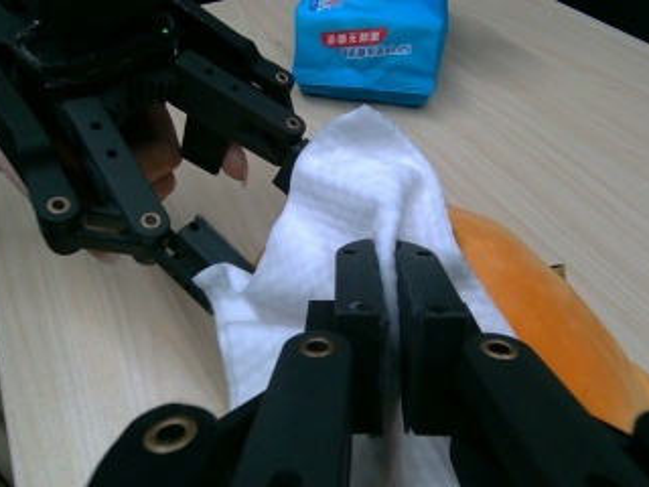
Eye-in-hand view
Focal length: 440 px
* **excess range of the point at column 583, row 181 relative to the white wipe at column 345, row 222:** 17.0 cm
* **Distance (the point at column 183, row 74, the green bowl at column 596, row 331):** Not visible
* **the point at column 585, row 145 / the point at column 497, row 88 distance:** 9.1 cm
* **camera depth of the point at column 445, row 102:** 36.1 cm
